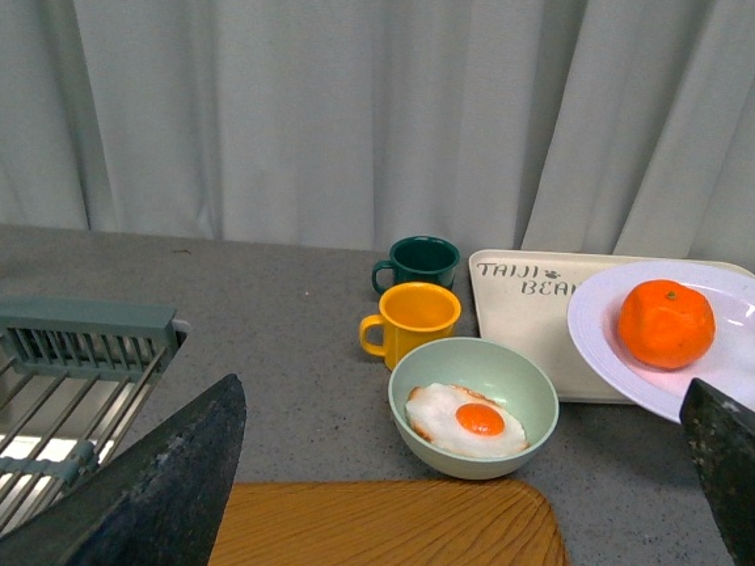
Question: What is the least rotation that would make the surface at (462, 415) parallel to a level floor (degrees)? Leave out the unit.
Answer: 5

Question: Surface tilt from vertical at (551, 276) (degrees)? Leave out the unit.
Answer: 87

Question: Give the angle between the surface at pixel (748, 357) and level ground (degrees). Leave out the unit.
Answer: 17

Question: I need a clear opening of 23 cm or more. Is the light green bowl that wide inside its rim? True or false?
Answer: false

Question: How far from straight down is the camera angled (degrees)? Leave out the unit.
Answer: 58

